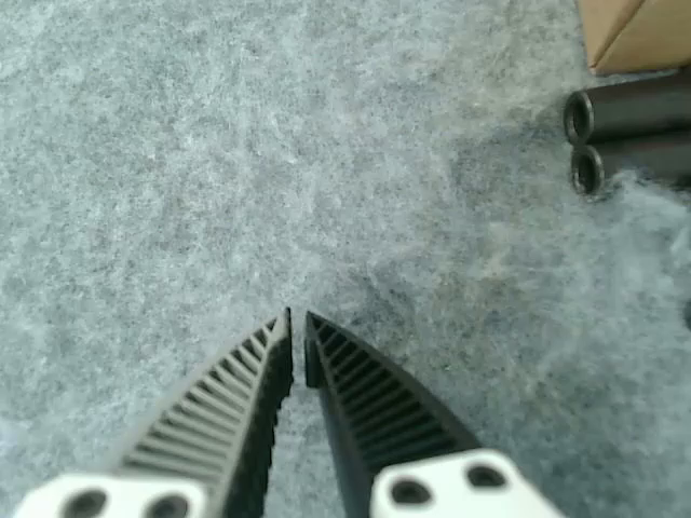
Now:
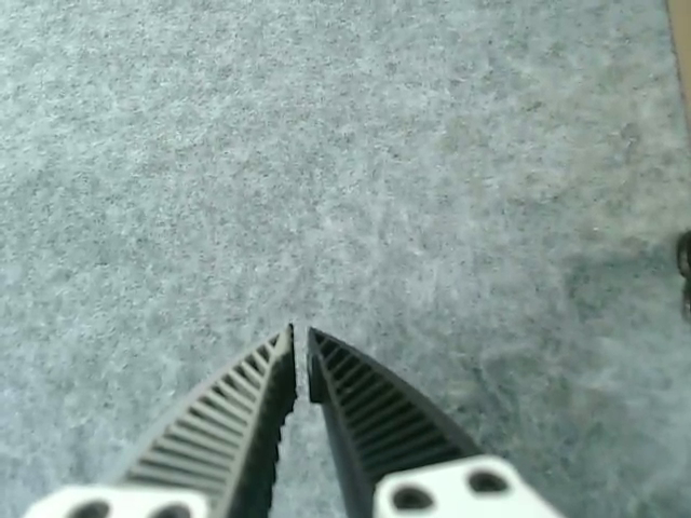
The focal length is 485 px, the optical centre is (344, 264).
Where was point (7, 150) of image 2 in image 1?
out of view
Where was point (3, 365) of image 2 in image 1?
out of view
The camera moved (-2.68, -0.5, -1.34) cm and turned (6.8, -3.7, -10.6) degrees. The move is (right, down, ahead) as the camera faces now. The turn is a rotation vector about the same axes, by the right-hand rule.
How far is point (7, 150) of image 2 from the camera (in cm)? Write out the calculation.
In image 1: out of view, so can't triangulate
Depth ~ 25.8 cm
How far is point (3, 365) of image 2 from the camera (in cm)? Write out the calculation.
In image 1: out of view, so can't triangulate
Depth ~ 22.1 cm
